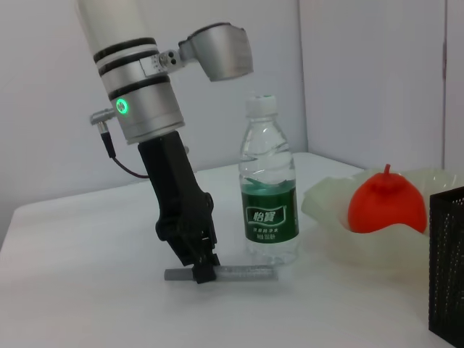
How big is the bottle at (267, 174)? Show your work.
Physical size ≈ 17.7 cm
Edges: (262, 96), (273, 264)
Size in the image = √((273 − 262)² + (264 − 96)²) = 168 px
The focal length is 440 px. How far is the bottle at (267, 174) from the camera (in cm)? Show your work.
Distance = focal length × physical size ÷ size in the image = 440 × 17.7 ÷ 168 = 46.4 cm
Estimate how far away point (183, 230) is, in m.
0.408
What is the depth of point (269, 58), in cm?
92.2
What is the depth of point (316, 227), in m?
0.569
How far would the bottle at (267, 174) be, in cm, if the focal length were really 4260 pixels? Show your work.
Distance = focal length × physical size ÷ size in the image = 4260 × 17.7 ÷ 168 = 448.8 cm
